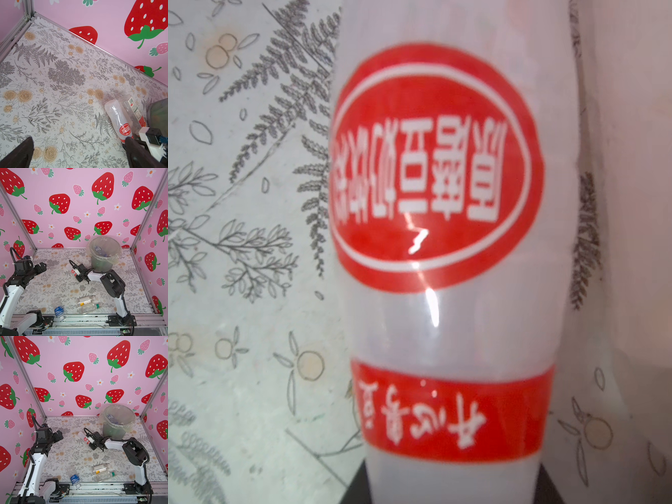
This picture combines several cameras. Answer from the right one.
In this picture, how far from the camera is the red oval label near (x=445, y=275)?
5.5 centimetres
From this vantage point, how far off is the point at (x=553, y=475)?
9.5 centimetres
Is the point at (x=322, y=255) in excess of 20 centimetres from the lens? Reply YES or NO.
NO
Estimate the distance from the camera to the point at (x=603, y=252).
10.3 centimetres
Which is nearest the camera out of the point at (x=343, y=429) and the point at (x=270, y=63)?
the point at (x=343, y=429)
I want to know how far the point at (x=183, y=408) is from the camera.
11.1 centimetres
Roughly how far is the red oval label near (x=445, y=275) from the point at (x=603, y=252) in the actual scene?
7.3 centimetres
From the camera's point of view, is the point at (x=280, y=5) more than 5.9 centimetres away? Reply YES or NO.
YES
